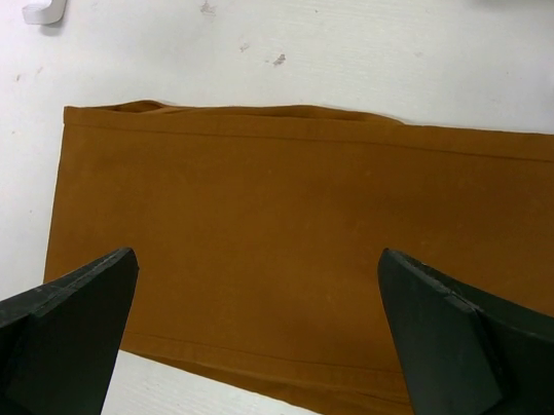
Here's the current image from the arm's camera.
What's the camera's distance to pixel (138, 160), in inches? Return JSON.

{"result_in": 14.1}

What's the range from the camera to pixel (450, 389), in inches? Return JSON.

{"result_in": 3.8}

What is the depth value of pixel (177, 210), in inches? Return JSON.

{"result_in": 13.7}

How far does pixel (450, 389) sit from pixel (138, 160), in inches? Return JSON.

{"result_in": 12.7}

